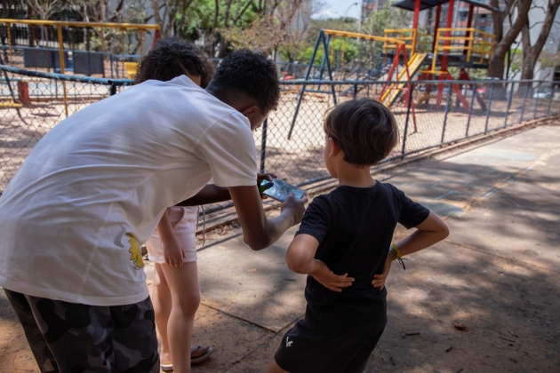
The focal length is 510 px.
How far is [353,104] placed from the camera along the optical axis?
1.62 m

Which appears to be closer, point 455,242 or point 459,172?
point 455,242

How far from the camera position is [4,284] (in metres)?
1.29

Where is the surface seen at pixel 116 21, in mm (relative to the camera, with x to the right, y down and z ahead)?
(-8963, -9061, 27953)

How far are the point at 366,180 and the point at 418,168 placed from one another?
6.01 metres

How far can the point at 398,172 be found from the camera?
7.04 meters

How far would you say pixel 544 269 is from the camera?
12.5ft

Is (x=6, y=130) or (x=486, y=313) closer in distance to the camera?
(x=486, y=313)

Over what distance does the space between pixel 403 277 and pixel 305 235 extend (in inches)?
89.2

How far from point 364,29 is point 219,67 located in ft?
165

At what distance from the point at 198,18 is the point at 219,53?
8.77 meters

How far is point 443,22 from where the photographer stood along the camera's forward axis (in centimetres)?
5262

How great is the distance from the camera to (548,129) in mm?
13180

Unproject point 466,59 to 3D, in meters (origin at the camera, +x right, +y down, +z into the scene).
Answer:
(5.91, -4.02, 16.16)

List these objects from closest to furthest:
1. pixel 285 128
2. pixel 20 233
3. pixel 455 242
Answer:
pixel 20 233 < pixel 455 242 < pixel 285 128

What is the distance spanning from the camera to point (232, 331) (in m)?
2.82

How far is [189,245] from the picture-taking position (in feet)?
7.11

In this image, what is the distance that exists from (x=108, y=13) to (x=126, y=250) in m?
28.2

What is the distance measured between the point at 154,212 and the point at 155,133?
0.24 meters

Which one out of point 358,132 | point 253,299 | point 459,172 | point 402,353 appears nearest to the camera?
point 358,132

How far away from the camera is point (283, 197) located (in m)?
1.89

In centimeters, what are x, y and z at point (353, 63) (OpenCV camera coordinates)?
(536, -900, 3719)
